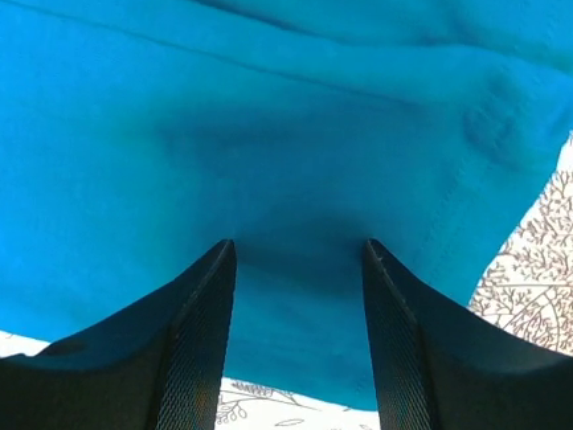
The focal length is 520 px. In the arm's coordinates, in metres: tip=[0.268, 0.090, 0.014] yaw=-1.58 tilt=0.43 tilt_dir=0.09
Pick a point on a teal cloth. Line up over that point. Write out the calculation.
Teal cloth: at (211, 60)
Where the gripper would land: (298, 243)
Offset right in the picture ~ -0.021 m
Offset up in the picture ~ 0.054 m
Picture right, in the arm's axes = (cos(yaw), sin(yaw)) = (cos(-1.58), sin(-1.58)) = (-0.009, -1.000)
Picture up, in the arm's axes = (-sin(yaw), cos(yaw)) = (1.000, -0.009)
Move = offset right * picture right + offset up * picture up = -0.021 * (-0.009, -1.000) + 0.054 * (1.000, -0.009) = (0.054, 0.021) m
New position = tip + move = (0.268, 0.090) + (0.054, 0.021) = (0.322, 0.111) m
Distance to move = sqrt(0.054**2 + 0.021**2) = 0.058 m
Lined up already (within 0.02 m)? 0.058 >= 0.02, so no
